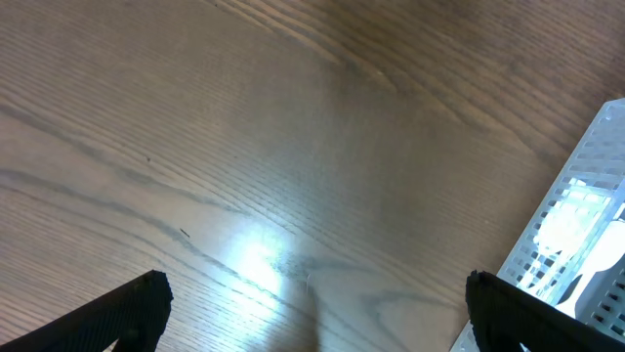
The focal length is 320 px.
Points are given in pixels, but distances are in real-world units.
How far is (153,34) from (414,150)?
0.29 metres

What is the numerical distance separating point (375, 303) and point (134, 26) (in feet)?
1.27

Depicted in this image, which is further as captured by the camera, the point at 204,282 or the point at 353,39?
the point at 204,282

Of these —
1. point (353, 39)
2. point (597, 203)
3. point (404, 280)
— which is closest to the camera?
point (597, 203)

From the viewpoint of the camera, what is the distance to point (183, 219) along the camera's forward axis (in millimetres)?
343

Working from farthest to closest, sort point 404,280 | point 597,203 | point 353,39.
1. point 404,280
2. point 353,39
3. point 597,203

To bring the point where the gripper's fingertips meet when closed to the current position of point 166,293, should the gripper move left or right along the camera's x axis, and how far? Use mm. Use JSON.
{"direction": "left", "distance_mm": 44}

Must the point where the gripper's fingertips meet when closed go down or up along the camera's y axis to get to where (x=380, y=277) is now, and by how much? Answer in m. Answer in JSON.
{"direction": "down", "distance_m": 0.076}

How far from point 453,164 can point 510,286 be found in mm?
273

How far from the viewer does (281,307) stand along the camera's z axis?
0.35m

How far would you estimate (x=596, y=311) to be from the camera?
1.073 feet

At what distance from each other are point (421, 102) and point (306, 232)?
18.1 cm

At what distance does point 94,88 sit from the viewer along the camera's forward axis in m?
0.33

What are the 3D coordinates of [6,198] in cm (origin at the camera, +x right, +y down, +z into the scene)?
(-33.7, 2.4, 34.3)

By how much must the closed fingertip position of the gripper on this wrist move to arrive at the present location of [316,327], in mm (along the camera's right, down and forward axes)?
(3, 135, 259)

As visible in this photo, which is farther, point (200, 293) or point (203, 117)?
point (200, 293)

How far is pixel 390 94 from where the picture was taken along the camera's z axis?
0.32 m

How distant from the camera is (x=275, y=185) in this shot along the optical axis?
33.7 cm

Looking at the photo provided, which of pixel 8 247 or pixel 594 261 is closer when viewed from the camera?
pixel 594 261

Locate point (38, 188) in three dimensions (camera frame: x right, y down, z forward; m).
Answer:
(-0.301, 0.013, 0.341)

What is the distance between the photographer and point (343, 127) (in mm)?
329

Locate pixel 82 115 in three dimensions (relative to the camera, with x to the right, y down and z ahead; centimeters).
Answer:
(-24.6, -6.4, 33.2)

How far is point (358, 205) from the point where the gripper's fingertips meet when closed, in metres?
0.25

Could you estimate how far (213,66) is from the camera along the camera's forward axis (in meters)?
0.32

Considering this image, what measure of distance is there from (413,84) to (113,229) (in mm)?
356

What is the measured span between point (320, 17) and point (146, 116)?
8.14 inches

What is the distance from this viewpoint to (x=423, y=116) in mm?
326
